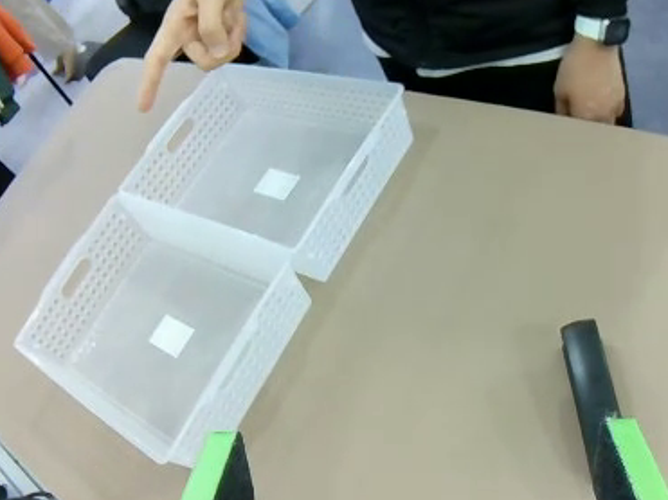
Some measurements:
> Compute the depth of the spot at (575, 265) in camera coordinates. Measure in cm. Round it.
Roughly 54 cm
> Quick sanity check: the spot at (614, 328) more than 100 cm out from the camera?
No
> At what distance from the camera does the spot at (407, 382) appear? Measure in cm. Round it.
Roughly 55 cm
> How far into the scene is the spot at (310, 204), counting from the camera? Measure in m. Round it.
Roughly 0.71 m
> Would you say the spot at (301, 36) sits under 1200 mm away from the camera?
No
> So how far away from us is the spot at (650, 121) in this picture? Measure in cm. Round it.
Roughly 168 cm
